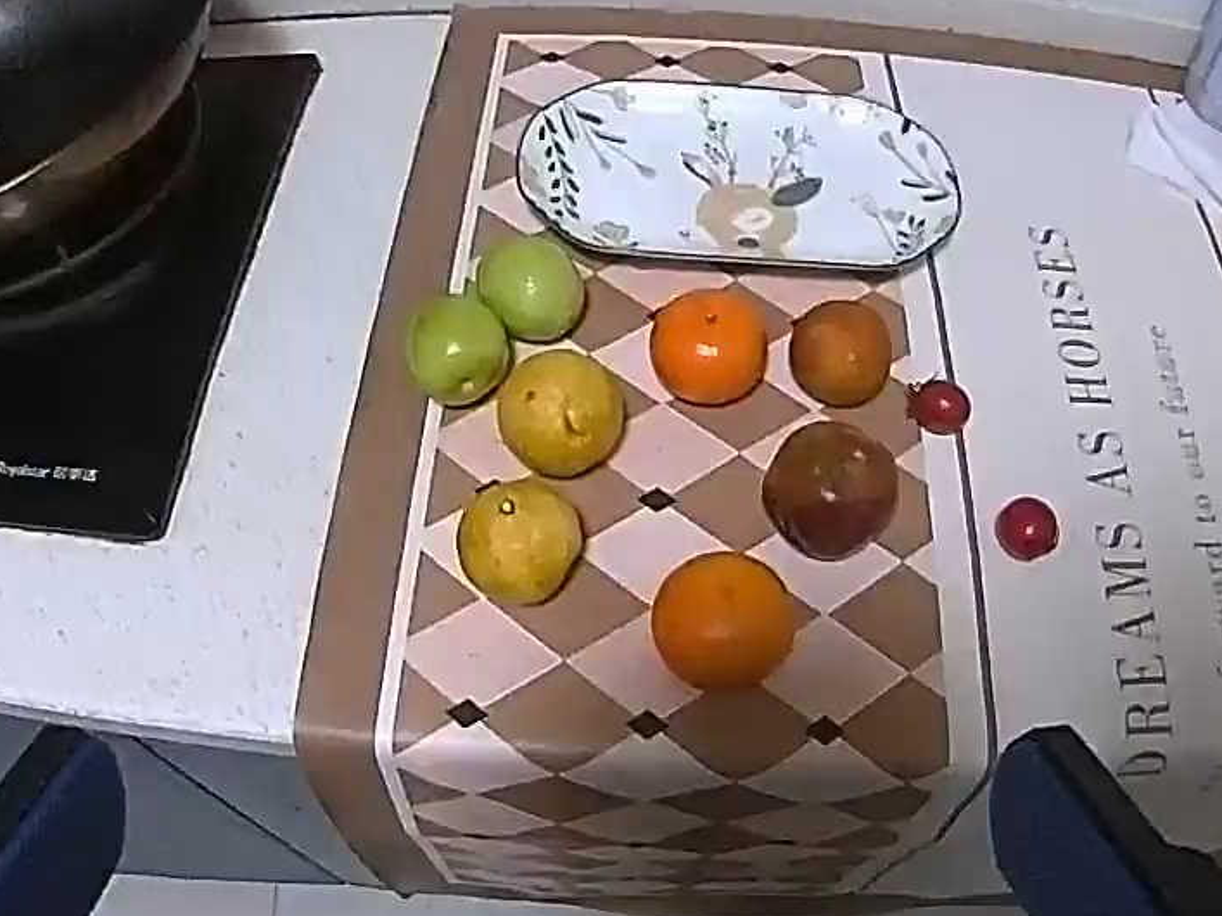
[request] Which do you think is wider in real life, the deer-painted plate at (635,166) or the brown fruit at (827,486)?
[reply] The deer-painted plate
[request] Which way across the photo must the black wok at (2,89) be dragged so that it reaches the deer-painted plate at (635,166)? Answer right or left.
[reply] Right
[request] can you tell me if the black wok at (2,89) is down or up from the brown fruit at (827,486) in the picture?
[reply] Up
[request] Which lateral direction should the brown fruit at (827,486) be displaced in so that it is horizontally centred in the frame, the camera remaining stationary?
[reply] Left
[request] Which way, left or right, should the brown fruit at (827,486) be dragged across the image to reach the green apple at (529,284)?
[reply] Left
[request] From the green apple at (529,284), which vertical direction in the image leads to the black wok at (2,89)? Say up or down.
[reply] Up
[request] Judging by the image, which way, down or up, should the deer-painted plate at (635,166) go to reach the brown fruit at (827,486)?
[reply] Down
